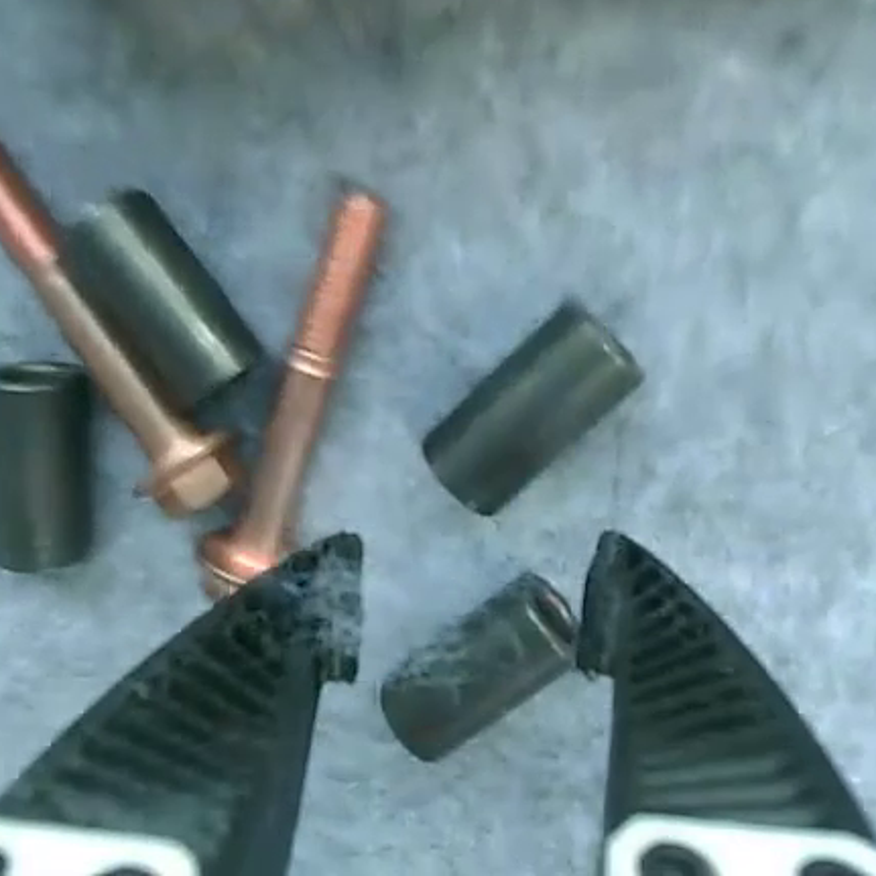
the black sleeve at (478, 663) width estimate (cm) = 1.7
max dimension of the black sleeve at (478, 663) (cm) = 3.7
